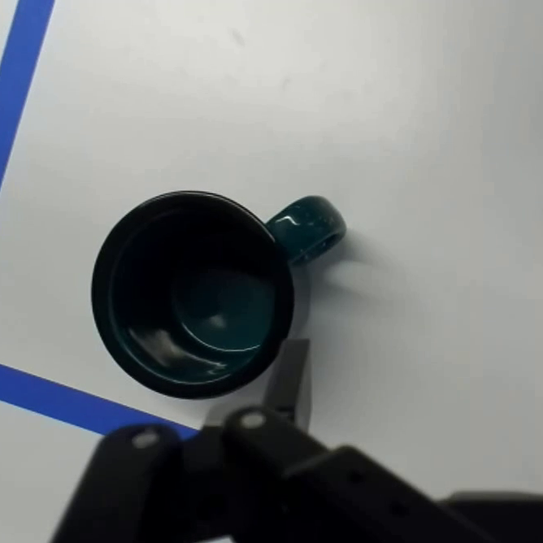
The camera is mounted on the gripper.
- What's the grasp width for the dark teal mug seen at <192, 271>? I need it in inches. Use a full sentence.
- The breadth of the dark teal mug seen at <192, 271> is about 3.9 in.
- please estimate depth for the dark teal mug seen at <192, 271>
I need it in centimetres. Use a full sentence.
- Relative to the camera, the dark teal mug seen at <192, 271> sits at a depth of 37.4 cm.
